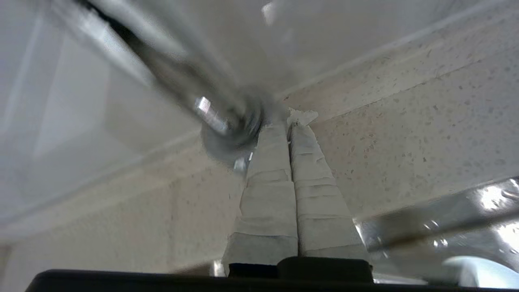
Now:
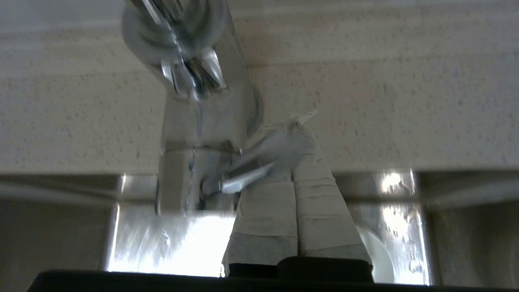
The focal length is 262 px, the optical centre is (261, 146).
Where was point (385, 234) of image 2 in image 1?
[513, 258]
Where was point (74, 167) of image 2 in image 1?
[180, 264]
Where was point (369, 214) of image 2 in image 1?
[481, 239]
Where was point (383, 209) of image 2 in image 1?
[497, 229]
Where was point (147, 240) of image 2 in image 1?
out of view
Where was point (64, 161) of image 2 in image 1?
[171, 261]
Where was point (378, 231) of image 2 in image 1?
[502, 257]
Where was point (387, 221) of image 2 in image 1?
[508, 242]
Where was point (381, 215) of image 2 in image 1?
[497, 236]
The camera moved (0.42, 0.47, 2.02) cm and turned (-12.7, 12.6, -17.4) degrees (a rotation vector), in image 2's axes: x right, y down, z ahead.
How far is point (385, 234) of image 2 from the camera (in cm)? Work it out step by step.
Same point in image 1: (513, 258)
Lens distortion: small
Corrected for the turn = (513, 258) rotated by (12.7, -12.6, 17.4) degrees = (381, 231)
Parallax in x = 381 - 385 = -4 px, too small to triangulate
Depth by eye ≈ 36.9 cm
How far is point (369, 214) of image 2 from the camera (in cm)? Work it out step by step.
Same point in image 1: (481, 239)
Lens distortion: small
Corrected for the turn = (481, 239) rotated by (12.7, -12.6, 17.4) degrees = (366, 212)
Parallax in x = 366 - 369 = -3 px, too small to triangulate
Depth by eye ≈ 37.9 cm
